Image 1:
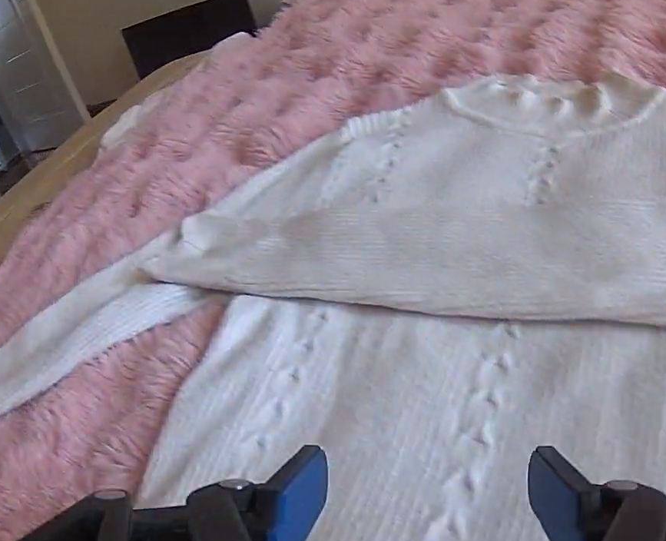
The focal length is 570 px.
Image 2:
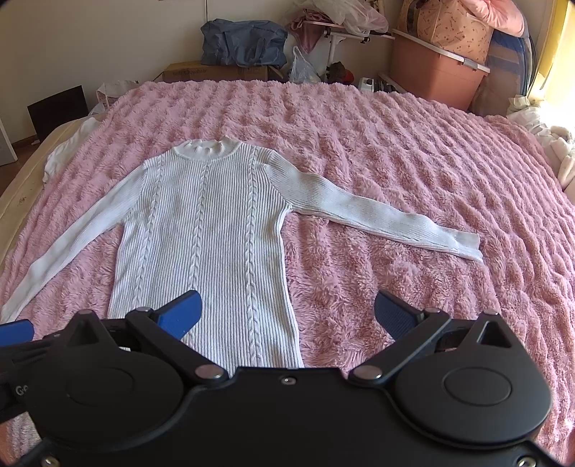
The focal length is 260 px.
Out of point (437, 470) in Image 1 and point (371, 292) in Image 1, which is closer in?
It looks like point (437, 470) in Image 1 is nearer.
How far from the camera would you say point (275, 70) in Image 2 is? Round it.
The depth is 149 cm.
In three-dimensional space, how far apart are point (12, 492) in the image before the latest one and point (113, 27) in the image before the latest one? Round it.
Roughly 255 cm.
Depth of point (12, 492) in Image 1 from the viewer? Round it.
Depth: 28 cm.
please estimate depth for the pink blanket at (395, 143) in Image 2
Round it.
I'd say 69 cm.
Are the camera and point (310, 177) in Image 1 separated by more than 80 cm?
No.
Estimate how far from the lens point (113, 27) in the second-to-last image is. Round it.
Maybe 234 cm.
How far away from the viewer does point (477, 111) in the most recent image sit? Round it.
Roughly 126 cm.
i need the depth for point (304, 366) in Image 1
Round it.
Point (304, 366) in Image 1 sits about 28 cm away.
